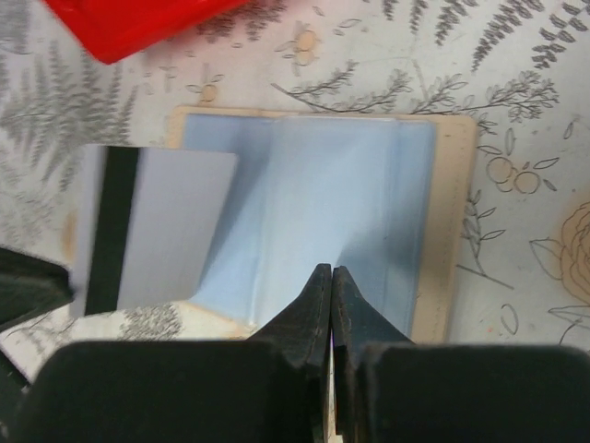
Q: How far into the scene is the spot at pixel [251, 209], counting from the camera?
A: 195 mm
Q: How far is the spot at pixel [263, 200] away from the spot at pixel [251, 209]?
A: 8 mm
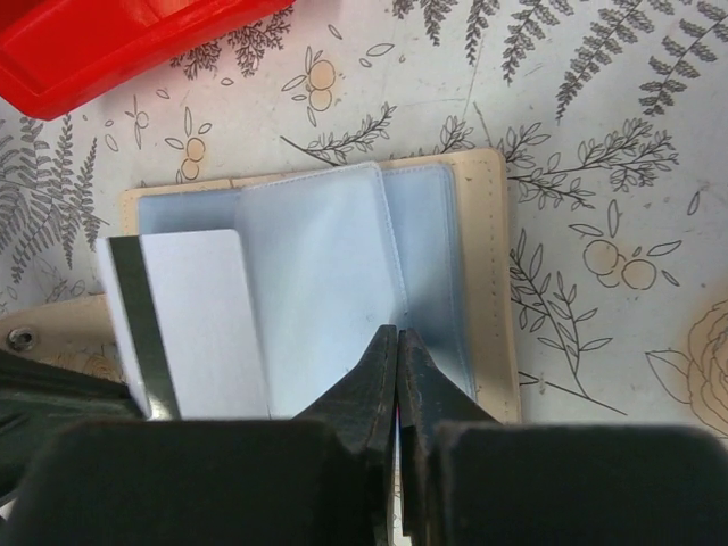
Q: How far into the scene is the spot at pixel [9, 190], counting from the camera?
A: 255 mm
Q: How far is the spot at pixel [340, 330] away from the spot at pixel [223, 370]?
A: 48 mm
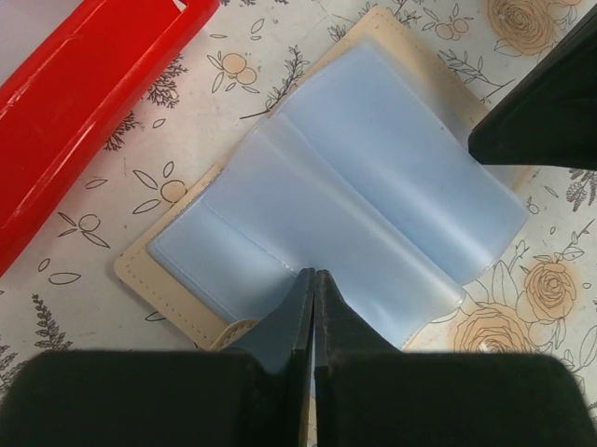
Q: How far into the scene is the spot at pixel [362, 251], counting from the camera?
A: 156 mm
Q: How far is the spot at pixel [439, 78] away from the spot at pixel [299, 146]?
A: 83 mm
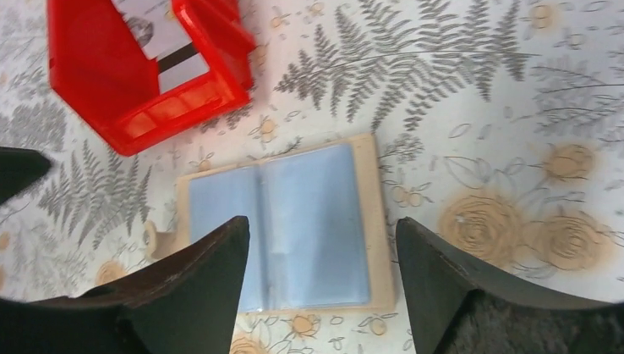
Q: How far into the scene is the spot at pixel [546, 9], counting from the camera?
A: 193 mm
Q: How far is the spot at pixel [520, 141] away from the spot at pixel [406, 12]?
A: 106 mm
